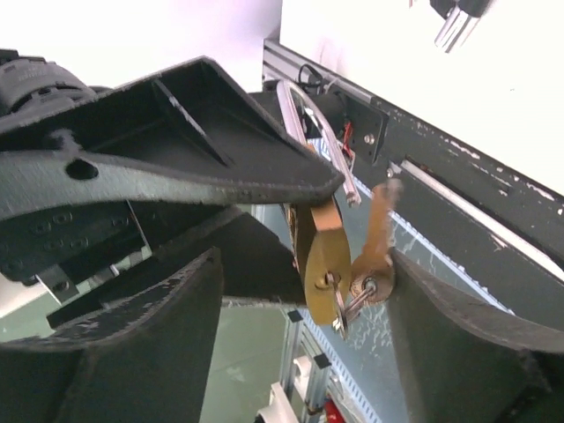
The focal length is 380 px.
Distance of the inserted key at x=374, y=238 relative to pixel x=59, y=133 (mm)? 107 mm
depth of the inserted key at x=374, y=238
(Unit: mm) 118 mm
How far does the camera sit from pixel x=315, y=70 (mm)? 571 mm
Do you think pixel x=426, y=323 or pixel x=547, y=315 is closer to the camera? pixel x=426, y=323
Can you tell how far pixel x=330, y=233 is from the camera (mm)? 115 mm
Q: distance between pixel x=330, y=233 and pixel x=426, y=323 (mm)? 38 mm
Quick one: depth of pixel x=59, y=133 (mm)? 127 mm
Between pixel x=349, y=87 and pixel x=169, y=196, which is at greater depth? pixel x=349, y=87
